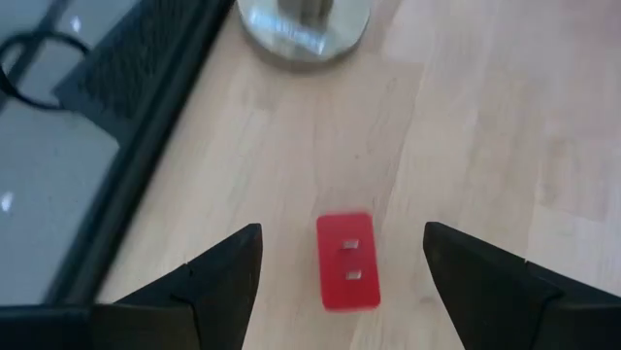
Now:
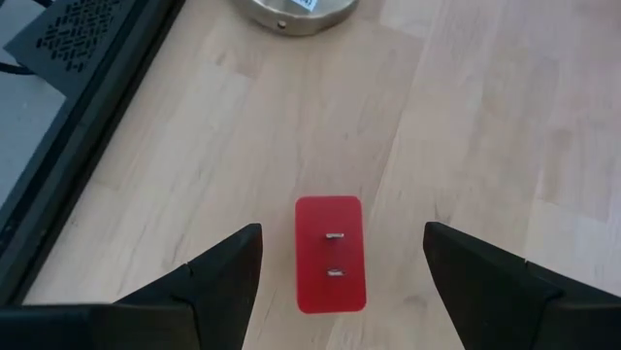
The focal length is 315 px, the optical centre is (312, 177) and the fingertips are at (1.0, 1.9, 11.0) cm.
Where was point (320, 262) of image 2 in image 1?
[339, 268]
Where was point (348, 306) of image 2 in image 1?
[365, 305]
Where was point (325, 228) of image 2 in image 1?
[342, 239]
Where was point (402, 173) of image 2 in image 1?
[409, 186]
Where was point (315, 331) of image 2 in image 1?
[340, 329]
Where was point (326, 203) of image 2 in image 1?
[341, 218]
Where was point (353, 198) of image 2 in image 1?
[364, 214]
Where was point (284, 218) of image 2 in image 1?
[307, 231]
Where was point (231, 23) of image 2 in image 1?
[252, 64]
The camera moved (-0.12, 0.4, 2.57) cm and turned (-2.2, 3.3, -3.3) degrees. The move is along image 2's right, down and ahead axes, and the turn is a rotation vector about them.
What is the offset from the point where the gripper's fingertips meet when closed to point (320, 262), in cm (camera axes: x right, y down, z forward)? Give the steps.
Match in image 1: (339, 268)
Lens distortion: small
Corrected for the turn = (339, 268) rotated by (2.2, -3.3, 3.3) degrees = (316, 256)
Parallax in y = 256 - 262 = -6 px, too small to triangulate
Depth by eye ≈ 12.1 cm
Right of the camera = (x - centre x) · depth / focal length = (320 - 312) · 12.1 / 315 = 0.3 cm
Down from the camera = (y - centre y) · depth / focal length = (262 - 177) · 12.1 / 315 = 3.3 cm
From the fingertips = (right, down, depth) - fingertips = (0.3, 3.3, 12.1) - (1.0, 1.9, 11.0) = (-0.7, 1.4, 1.1) cm
Is that point where the fingertips would close? maybe
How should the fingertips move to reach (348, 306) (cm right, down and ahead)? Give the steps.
Match in image 1: (365, 305)
Lens distortion: small
Corrected for the turn = (365, 305) rotated by (2.2, -3.3, 3.3) degrees = (339, 292)
Parallax in y = 292 - 306 = -14 px
Pixels from centre = 292 - 177 = 115 px
Depth = (focal length · move down - pixels from centre · move ahead) / parallax = (315 · 0.4 - 115 · 2.57) / (-14) = (126 - 295.55) / (-14) = -169.55 / (-14) = 12.1 cm
Right of the camera = (x - centre x) · depth / focal length = (348 - 312) · 12.1 / 315 = 1.4 cm
Down from the camera = (y - centre y) · depth / focal length = (306 - 177) · 12.1 / 315 = 5.0 cm
From the fingertips = (right, down, depth) - fingertips = (1.4, 5.0, 12.1) - (1.0, 1.9, 11.0) = (0.4, 3.1, 1.1) cm
Is that point where the fingertips would close? no
